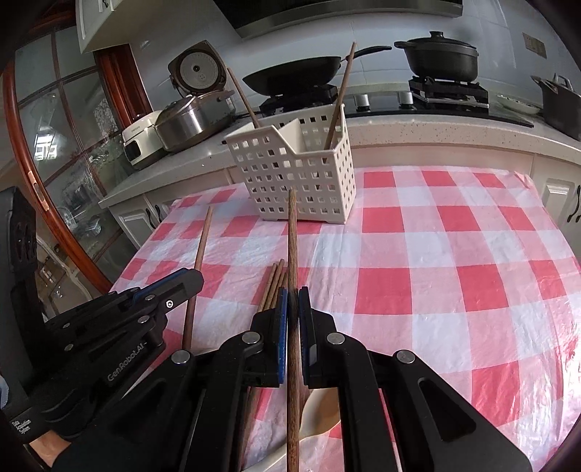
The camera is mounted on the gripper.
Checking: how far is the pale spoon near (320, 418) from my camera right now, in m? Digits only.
0.13
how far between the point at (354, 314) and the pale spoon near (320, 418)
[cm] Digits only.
10
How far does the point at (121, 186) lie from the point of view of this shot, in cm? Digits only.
76
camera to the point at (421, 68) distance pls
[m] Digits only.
0.40
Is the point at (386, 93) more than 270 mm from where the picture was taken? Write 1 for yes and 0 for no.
1
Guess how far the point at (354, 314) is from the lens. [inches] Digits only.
8
